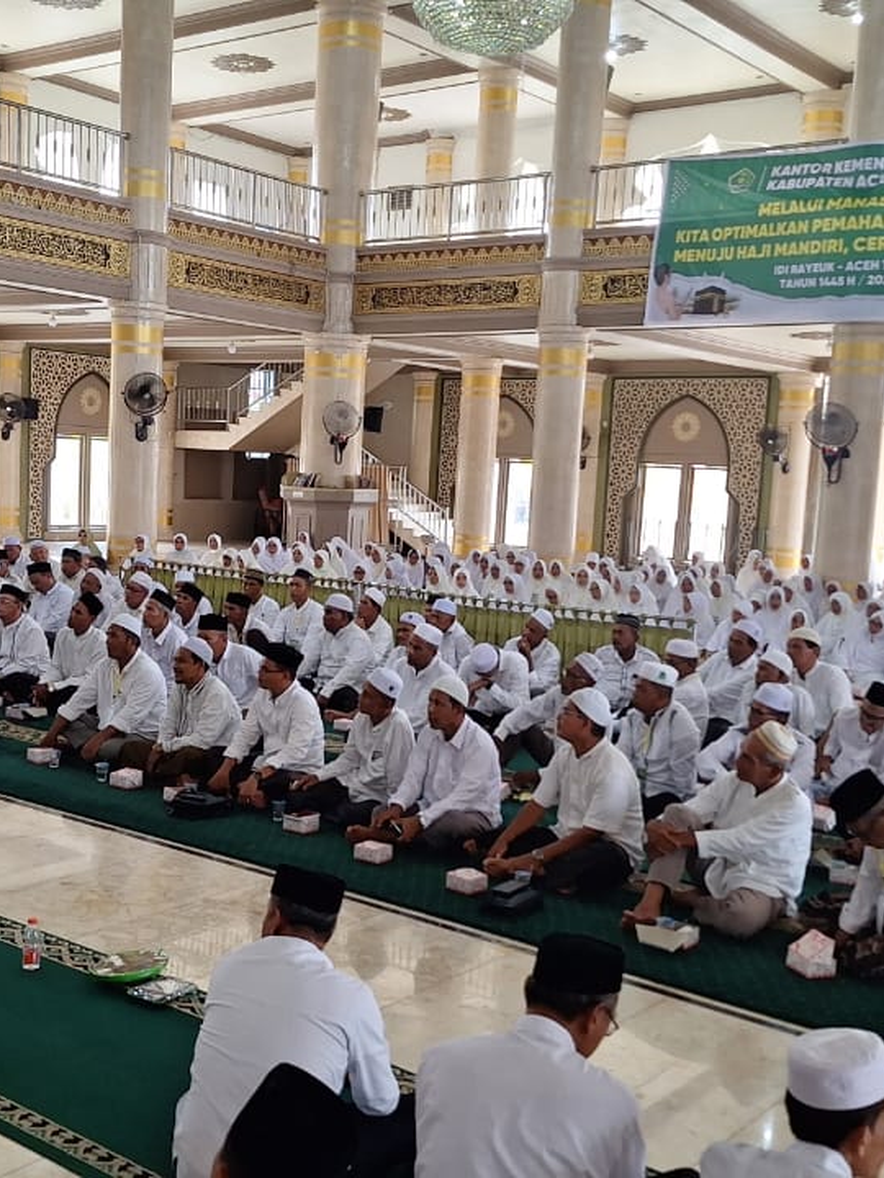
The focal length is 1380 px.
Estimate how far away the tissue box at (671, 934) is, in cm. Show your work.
Opposite edges: (635, 924), (697, 943)
Real span ≈ 22.2 cm
Apparent span = √((697 - 635)² + (943 - 924)²) = 65 px
Depth = focal length × real span / apparent span = 1380 × 22.2 / 65 = 471.3 cm
